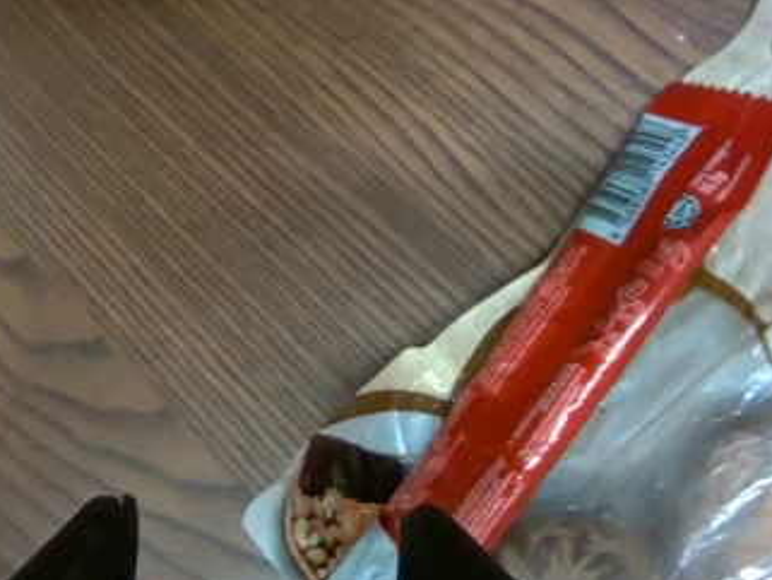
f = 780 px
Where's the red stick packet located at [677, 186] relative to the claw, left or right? Right!
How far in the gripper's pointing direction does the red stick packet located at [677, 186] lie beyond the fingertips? Roughly 8.8 cm.
